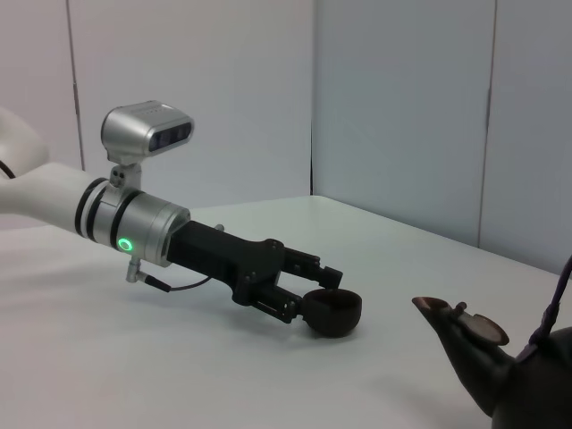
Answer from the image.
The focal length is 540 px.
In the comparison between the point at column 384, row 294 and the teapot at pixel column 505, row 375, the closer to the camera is the teapot at pixel column 505, row 375.
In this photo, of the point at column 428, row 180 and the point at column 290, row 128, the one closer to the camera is the point at column 428, row 180.
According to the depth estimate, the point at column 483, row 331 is 0.287 m from the camera.
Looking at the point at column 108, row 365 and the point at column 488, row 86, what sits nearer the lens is the point at column 108, row 365.
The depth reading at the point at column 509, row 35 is 0.628 m.
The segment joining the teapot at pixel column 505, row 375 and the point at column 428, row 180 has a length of 0.525 m.
